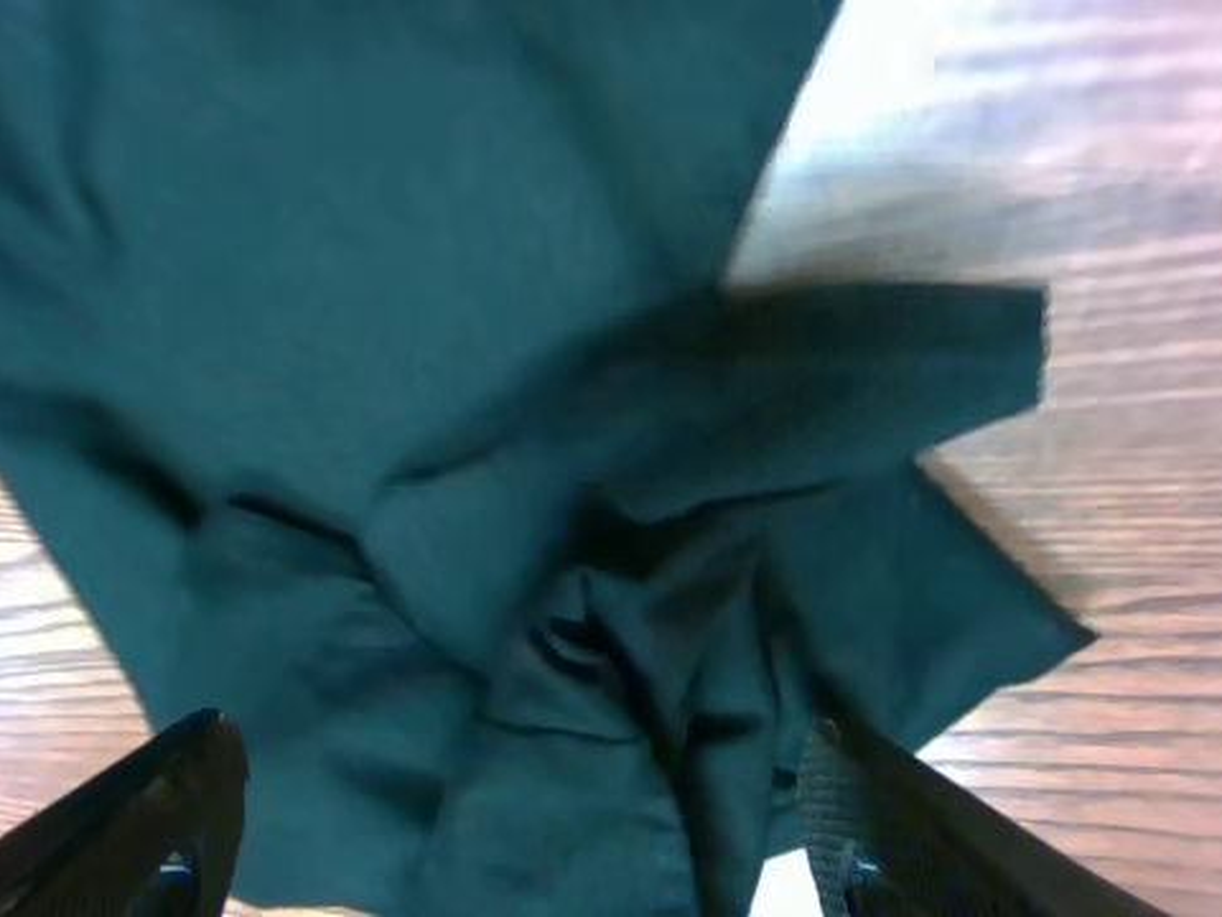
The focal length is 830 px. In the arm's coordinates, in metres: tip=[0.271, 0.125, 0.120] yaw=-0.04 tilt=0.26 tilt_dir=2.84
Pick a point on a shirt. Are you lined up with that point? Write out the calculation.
Shirt: at (479, 383)
Going straight down, the gripper lands at: (647, 422)
Gap right in the image ~ -0.045 m
Gap up in the image ~ 0.007 m
Image right, in the arm's axes = (cos(yaw), sin(yaw)) = (cos(-0.04), sin(-0.04)) = (0.999, -0.040)
Image up, in the arm's axes = (-sin(yaw), cos(yaw)) = (0.040, 0.999)
Move = gap right * image right + gap up * image up = -0.045 * (0.999, -0.040) + 0.007 * (0.040, 0.999) = (-0.045, 0.009) m
Goal = tip + move = (0.271, 0.125) + (-0.045, 0.009) = (0.226, 0.134) m
Distance to move = sqrt((-0.045)**2 + 0.009**2) = 0.046 m
Lined up (within 0.02 m)? 0.046 >= 0.02, so no
